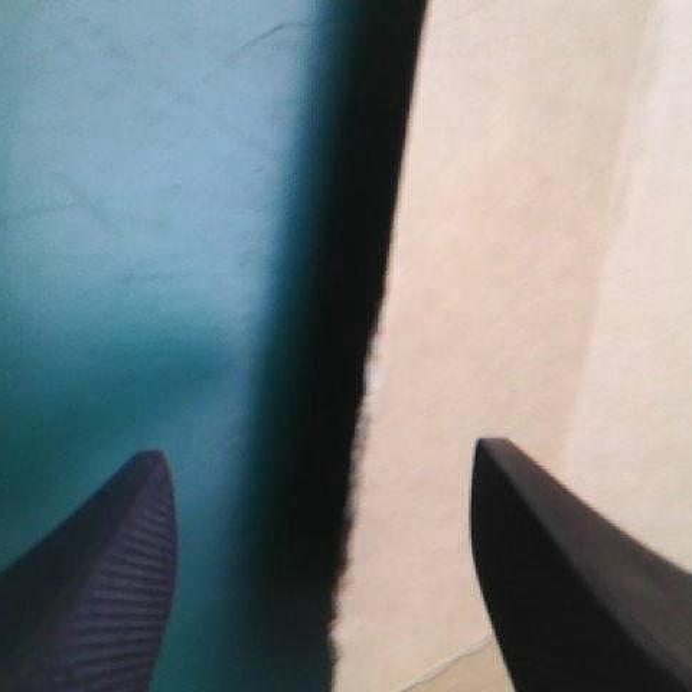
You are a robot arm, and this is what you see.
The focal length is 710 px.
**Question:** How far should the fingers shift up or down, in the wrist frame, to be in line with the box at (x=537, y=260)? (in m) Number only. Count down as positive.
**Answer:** -0.013

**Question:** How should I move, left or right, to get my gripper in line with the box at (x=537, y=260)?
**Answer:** right

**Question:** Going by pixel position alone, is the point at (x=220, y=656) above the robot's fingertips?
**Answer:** no

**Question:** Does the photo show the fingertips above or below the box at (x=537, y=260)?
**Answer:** below

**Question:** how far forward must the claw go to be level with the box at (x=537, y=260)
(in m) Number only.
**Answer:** 0.097

